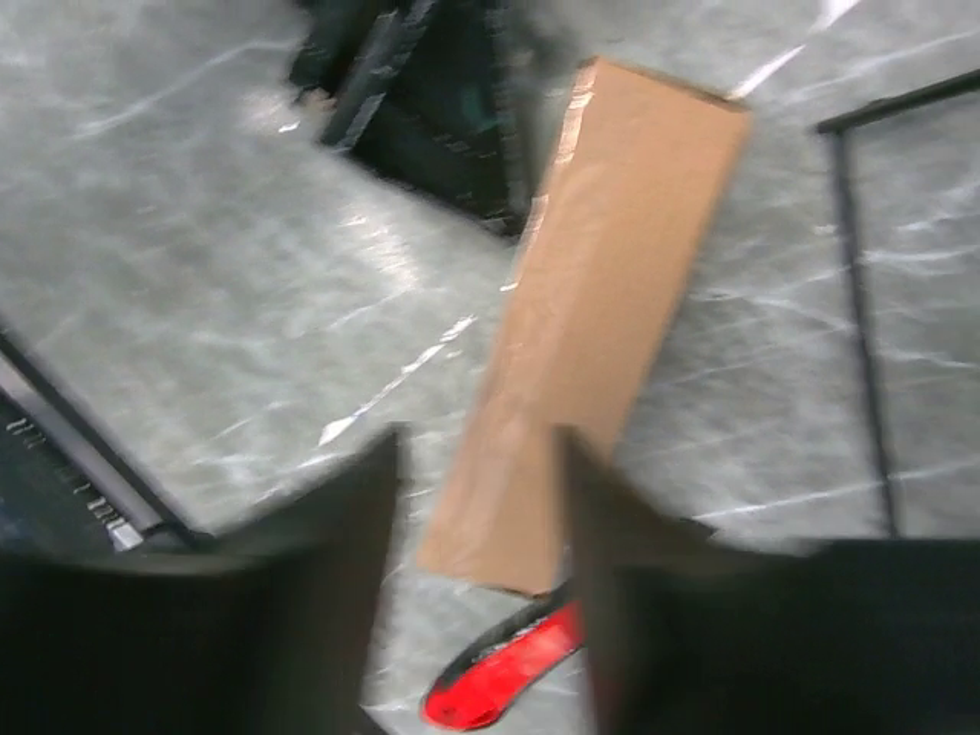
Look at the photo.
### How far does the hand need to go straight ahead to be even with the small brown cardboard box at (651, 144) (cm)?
About 7.8 cm.

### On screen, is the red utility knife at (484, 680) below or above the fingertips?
The red utility knife at (484, 680) appears below the fingertips in the shot.

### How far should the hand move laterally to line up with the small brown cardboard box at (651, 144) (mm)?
Should be 48 mm to the right.

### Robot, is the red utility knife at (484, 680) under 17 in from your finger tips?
Yep.

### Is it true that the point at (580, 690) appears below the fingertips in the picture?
Yep.

